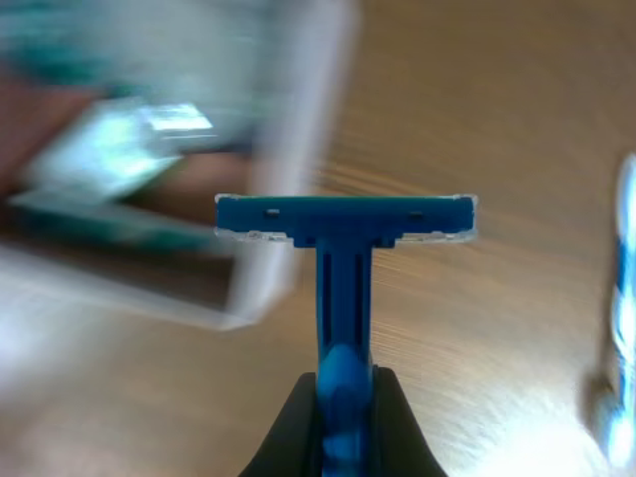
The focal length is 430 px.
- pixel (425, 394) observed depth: 299 millimeters
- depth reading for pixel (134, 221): 285 millimeters
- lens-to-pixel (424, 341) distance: 295 millimeters
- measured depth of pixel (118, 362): 337 millimeters
